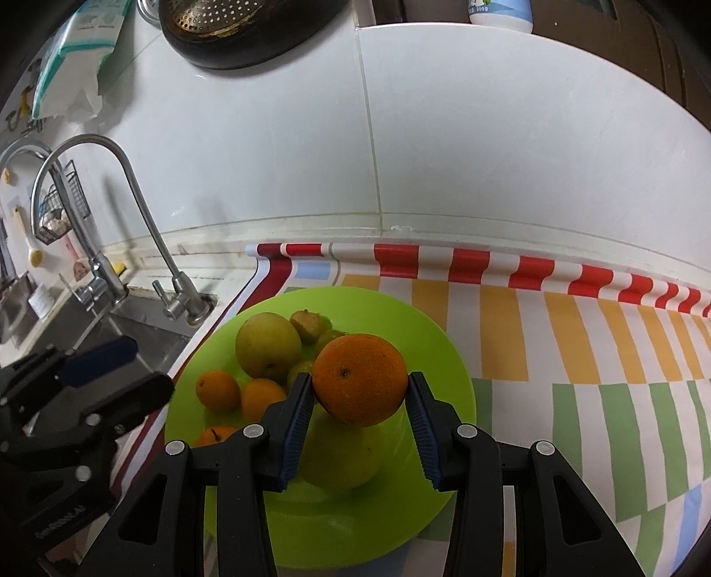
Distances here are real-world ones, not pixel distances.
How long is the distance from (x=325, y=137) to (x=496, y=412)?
26.5 cm

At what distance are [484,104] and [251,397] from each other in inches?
10.94

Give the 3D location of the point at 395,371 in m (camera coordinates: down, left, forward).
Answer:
(0.026, -0.014, 0.106)

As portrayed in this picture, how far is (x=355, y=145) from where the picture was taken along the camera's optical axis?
21.8 centimetres

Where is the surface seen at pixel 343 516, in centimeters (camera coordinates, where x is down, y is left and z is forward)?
(11.4, 0.9, 11.5)

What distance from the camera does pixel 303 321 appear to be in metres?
0.209

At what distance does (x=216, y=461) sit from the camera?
0.208ft

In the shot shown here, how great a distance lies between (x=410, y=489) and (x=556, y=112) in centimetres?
29.3

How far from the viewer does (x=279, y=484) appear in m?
0.062

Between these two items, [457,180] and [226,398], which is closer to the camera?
[226,398]

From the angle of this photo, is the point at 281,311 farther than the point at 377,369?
Yes

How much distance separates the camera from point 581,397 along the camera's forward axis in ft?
0.485

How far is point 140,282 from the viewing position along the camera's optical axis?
386 mm

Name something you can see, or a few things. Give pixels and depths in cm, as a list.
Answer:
- green plate (435, 337): 19.1 cm
- mat (577, 354): 17.5 cm

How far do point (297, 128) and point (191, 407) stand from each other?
0.260 meters

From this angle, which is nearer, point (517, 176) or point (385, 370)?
point (385, 370)

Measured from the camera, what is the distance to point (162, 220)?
13.50 inches

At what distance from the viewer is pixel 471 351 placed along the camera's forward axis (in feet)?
0.654
